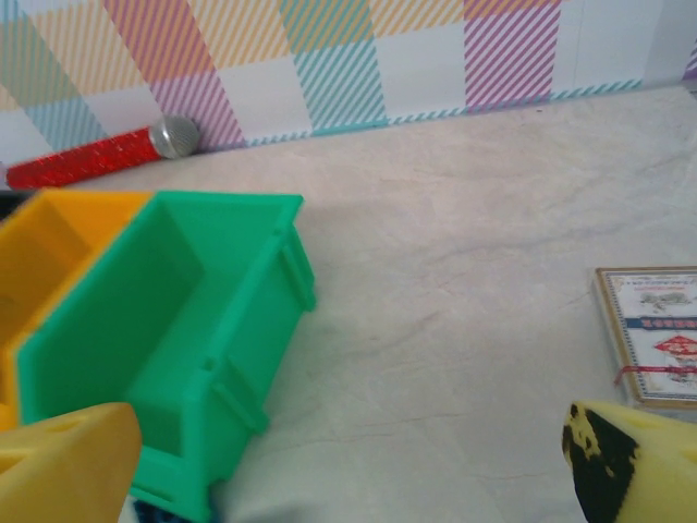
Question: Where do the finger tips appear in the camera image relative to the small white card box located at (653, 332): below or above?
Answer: Below.

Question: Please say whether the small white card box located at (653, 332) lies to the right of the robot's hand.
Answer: Yes.

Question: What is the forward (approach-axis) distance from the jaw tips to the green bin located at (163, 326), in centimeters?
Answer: 19.6

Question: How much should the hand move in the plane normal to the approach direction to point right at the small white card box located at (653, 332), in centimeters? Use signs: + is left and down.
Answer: -16.6, 6.2

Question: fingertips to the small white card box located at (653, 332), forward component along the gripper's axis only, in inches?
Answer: 4.8

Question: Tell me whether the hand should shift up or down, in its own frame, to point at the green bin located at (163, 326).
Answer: down

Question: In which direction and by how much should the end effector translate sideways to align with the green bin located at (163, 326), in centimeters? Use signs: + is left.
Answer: 13.6

